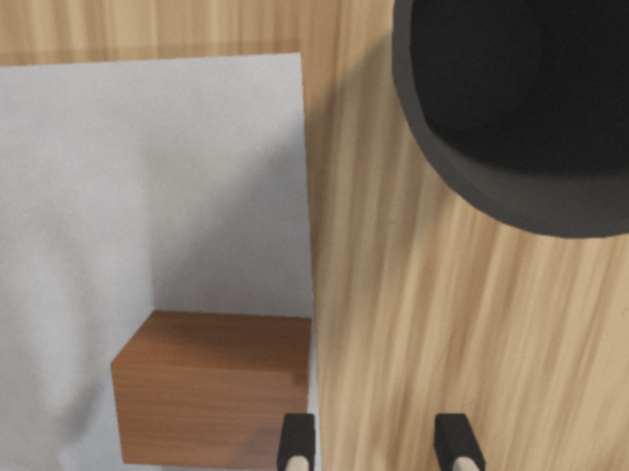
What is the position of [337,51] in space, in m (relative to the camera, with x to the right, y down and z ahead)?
(0.008, -0.063, 0.143)

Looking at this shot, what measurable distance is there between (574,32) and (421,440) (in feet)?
0.567

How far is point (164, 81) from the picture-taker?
0.478ft

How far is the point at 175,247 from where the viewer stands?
0.166 m

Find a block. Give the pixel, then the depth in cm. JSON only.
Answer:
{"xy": [210, 389], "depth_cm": 14.3}

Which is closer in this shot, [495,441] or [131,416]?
[131,416]

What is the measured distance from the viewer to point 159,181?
0.157m

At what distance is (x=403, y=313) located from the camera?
17.4 centimetres

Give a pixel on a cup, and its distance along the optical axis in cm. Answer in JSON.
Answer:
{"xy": [541, 90], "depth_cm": 13.5}

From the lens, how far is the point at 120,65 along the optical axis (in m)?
0.145

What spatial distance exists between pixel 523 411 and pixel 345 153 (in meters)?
0.140

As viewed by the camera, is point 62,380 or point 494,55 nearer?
point 494,55

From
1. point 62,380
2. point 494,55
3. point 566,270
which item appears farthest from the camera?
point 62,380

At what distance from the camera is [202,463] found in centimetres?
15.3

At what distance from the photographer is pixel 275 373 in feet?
0.459

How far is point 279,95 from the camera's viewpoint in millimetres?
146

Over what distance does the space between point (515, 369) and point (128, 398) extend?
0.154 meters

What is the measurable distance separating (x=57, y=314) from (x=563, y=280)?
0.208 metres

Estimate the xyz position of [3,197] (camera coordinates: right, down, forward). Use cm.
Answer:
(-11.9, -1.5, 16.2)
